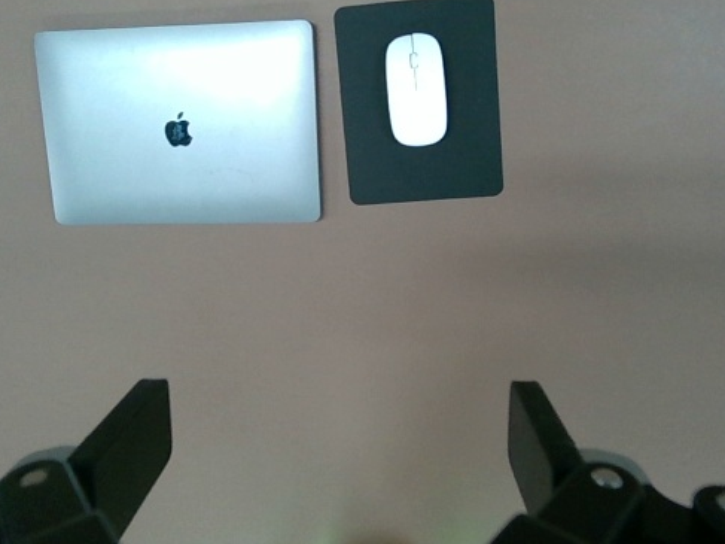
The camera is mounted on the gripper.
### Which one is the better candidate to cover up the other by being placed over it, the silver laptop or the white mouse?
the silver laptop

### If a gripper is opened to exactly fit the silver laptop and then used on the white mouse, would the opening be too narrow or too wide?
too wide

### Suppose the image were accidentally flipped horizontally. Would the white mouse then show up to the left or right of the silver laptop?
left

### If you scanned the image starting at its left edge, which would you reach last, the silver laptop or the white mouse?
the white mouse

